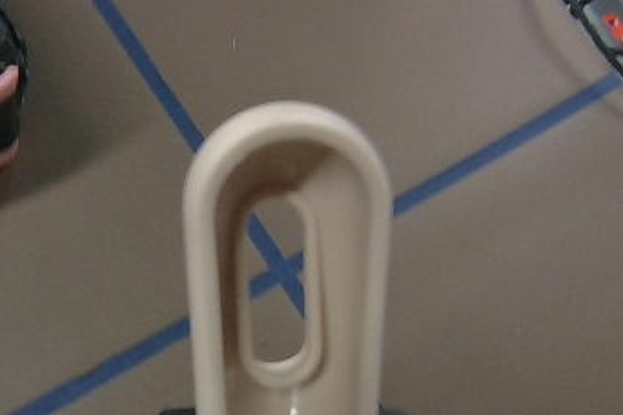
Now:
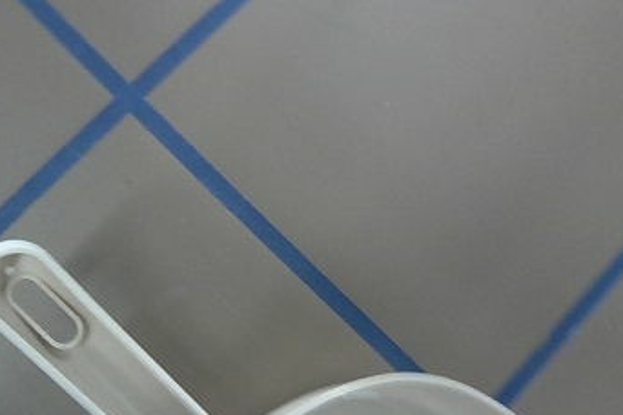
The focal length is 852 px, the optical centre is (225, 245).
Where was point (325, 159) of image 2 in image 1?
[445, 366]
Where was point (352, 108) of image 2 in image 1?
[479, 326]
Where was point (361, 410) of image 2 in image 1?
out of view
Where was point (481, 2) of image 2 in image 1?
[616, 259]
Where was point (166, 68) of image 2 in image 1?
hidden
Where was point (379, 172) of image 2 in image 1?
[494, 391]
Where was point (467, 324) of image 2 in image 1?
out of view
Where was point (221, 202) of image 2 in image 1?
hidden
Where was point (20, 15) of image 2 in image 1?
hidden
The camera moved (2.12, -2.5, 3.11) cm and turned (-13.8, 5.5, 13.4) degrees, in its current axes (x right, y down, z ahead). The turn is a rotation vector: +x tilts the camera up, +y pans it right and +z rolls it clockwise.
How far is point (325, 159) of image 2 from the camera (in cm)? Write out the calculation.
Match in image 1: (445, 366)
Lens distortion: small
Corrected for the turn = (445, 366) rotated by (13.8, -5.5, -13.4) degrees = (358, 117)
Parallax in y = 117 - 159 = -42 px
Pixels from centre = 117 - 245 = -128 px
Depth = (focal length * move down - pixels from centre * move ahead) / parallax = (852 * (-2.5) - (-128) * 3.11) / (-42) = (-2130 - (-398.08)) / (-42) = -1731.92 / (-42) = 41.2 cm
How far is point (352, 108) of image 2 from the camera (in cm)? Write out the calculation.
Match in image 1: (479, 326)
Lens distortion: small
Corrected for the turn = (479, 326) rotated by (13.8, -5.5, -13.4) degrees = (383, 71)
Parallax in y = 71 - 108 = -37 px
Pixels from centre = 71 - 245 = -174 px
Depth = (focal length * move down - pixels from centre * move ahead) / parallax = (852 * (-2.5) - (-174) * 3.11) / (-37) = (-2130 - (-541.14)) / (-37) = -1588.86 / (-37) = 42.9 cm
